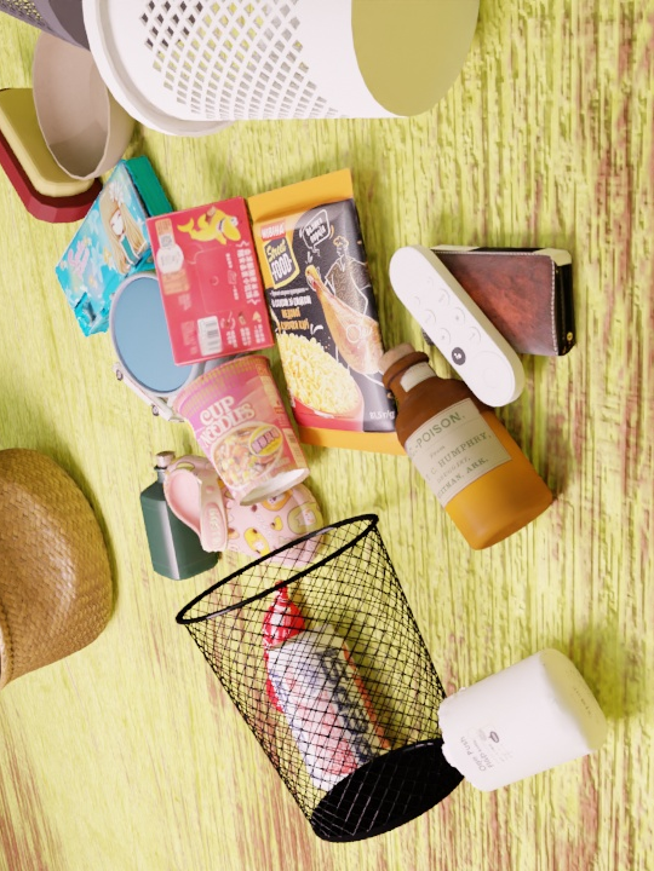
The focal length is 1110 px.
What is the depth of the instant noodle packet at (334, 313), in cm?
90.3
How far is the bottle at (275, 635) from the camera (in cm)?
109.1
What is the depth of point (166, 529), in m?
1.14
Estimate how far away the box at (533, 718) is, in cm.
83.1
